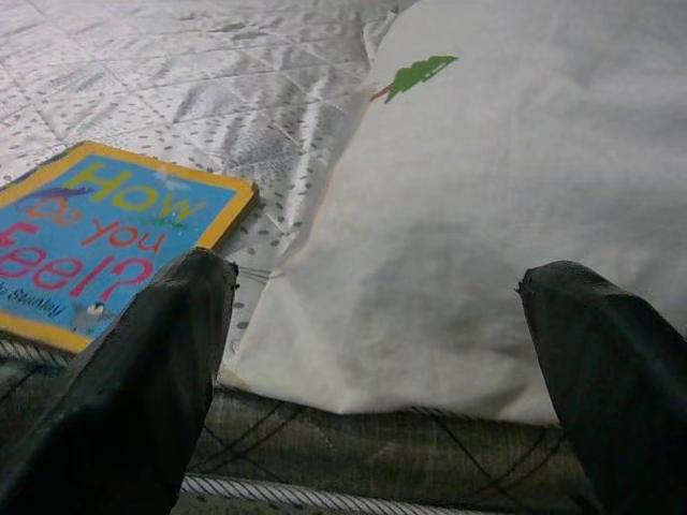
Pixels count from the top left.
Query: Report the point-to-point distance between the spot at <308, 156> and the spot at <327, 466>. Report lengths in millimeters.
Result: Roughly 290 millimeters in a straight line.
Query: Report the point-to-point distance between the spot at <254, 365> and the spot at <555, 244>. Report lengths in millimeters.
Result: Roughly 158 millimeters in a straight line.
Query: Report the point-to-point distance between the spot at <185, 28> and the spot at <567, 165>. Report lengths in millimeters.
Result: Roughly 684 millimeters in a straight line.
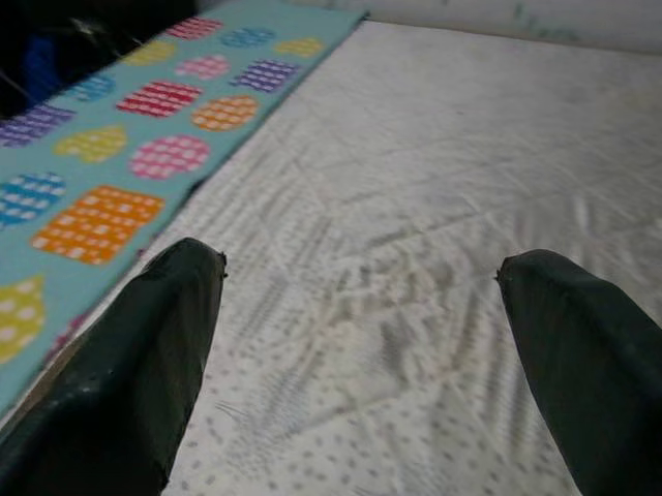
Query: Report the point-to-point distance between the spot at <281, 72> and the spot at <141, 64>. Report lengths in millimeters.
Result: Roughly 325 millimeters in a straight line.
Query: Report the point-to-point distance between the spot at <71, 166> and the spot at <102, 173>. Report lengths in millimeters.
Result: Roughly 60 millimeters in a straight line.
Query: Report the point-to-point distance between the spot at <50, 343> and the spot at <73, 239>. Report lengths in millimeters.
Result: Roughly 165 millimeters in a straight line.
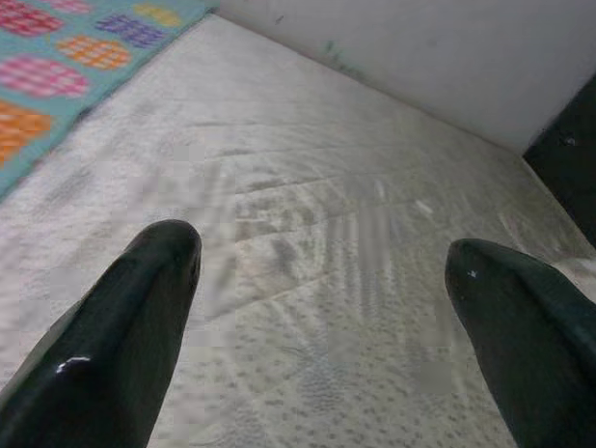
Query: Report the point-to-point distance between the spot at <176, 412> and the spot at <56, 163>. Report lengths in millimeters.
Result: Roughly 362 millimeters in a straight line.
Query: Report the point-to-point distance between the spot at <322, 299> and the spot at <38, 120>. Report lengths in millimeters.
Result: Roughly 472 millimeters in a straight line.
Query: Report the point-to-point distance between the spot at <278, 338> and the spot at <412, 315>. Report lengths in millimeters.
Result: Roughly 227 millimeters in a straight line.
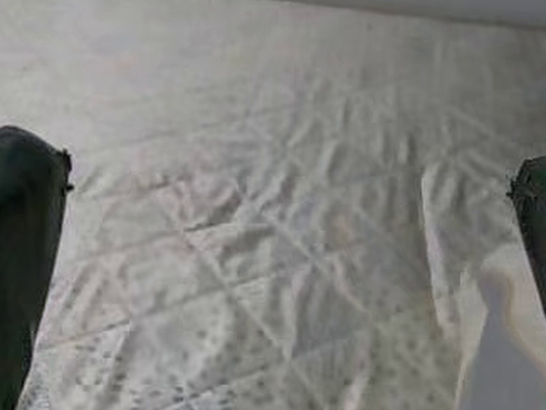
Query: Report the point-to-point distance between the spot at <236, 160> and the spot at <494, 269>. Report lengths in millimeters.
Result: Roughly 358 millimeters in a straight line.
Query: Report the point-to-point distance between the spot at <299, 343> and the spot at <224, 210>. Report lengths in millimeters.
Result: Roughly 194 millimeters in a straight line.
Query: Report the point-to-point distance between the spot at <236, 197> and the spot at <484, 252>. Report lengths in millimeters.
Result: Roughly 271 millimeters in a straight line.
